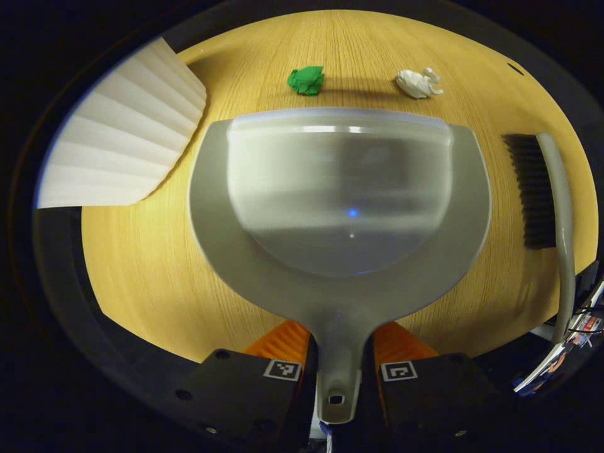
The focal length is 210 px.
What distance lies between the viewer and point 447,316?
0.135 metres

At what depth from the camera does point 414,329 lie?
0.141m

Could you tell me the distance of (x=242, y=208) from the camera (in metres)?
0.155

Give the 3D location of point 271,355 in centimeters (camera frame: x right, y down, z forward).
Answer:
(-1.8, 7.1, 8.0)

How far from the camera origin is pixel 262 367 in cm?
6.4

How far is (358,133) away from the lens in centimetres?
12.7

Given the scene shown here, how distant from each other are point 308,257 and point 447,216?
11.3 cm

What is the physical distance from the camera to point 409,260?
0.435ft

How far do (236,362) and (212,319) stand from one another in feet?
0.445

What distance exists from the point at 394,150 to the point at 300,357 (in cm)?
15.9

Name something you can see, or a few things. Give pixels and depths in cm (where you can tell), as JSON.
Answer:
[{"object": "green paper scrap", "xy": [306, 80]}, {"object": "small broom", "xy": [548, 194]}, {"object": "white paper scrap", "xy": [418, 83]}, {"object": "grey dustpan", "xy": [337, 251], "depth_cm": 14.6}, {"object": "white pleated garbage bin", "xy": [123, 138]}, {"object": "wooden desktop", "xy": [142, 270]}]

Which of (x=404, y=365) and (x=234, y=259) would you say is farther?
(x=234, y=259)

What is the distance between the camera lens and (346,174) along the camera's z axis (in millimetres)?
137

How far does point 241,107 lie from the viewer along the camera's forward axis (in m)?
0.154

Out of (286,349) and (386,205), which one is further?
(386,205)

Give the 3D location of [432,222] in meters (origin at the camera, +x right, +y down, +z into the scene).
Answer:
(0.099, -0.004, 0.131)

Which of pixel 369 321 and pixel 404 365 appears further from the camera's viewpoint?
pixel 369 321
